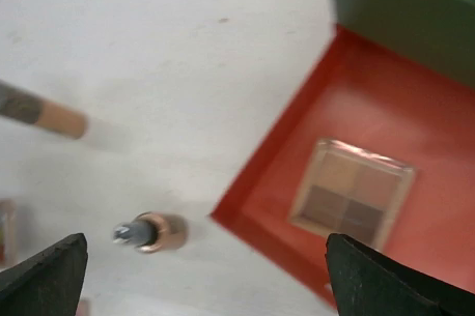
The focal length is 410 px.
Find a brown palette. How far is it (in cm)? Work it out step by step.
Position in the image: (353, 190)
Opposite edges: (304, 177), (396, 212)
Apparent span = √((396 − 304)² + (212 − 177)²) = 98 px
Physical span ≈ 6.7 cm
Distance = focal length × physical span ÷ apparent span = 410 × 6.7 ÷ 98 = 28.0 cm
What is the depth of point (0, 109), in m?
0.348
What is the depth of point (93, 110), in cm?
44.8
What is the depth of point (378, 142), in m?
0.287
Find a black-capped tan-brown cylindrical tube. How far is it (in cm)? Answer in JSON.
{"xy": [4, 99], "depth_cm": 34.5}
